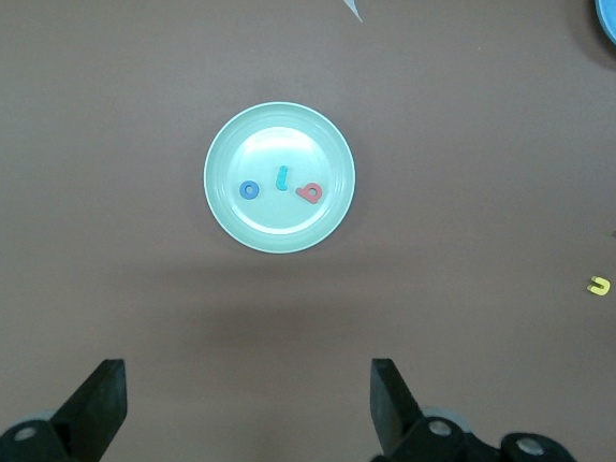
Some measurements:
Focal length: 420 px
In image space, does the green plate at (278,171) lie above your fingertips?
yes
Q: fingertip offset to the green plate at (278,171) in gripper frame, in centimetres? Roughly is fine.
1 centimeter to the right, 8 centimeters up, 41 centimeters forward
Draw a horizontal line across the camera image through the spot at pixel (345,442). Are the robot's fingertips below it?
no
